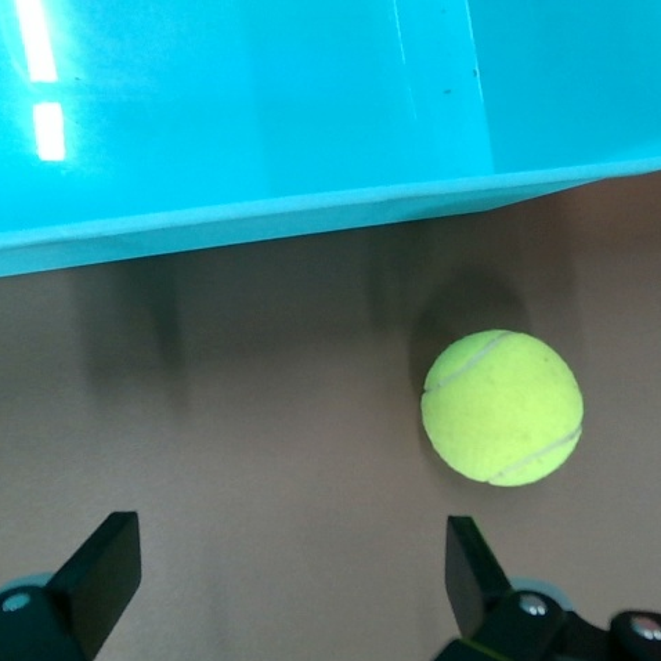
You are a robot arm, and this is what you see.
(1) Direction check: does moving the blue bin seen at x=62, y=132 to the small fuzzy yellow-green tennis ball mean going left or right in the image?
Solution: Right.
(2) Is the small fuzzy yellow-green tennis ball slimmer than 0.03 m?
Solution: Nope.
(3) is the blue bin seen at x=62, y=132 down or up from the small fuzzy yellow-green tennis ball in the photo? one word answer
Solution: Up.
